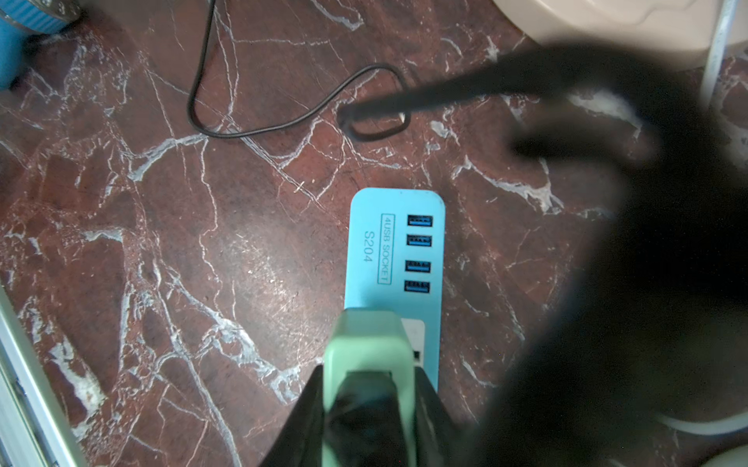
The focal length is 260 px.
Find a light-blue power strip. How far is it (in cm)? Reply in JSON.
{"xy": [396, 227], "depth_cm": 13.6}
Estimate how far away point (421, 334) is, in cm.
13.1
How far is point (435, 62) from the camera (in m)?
0.170
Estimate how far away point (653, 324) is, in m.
0.148
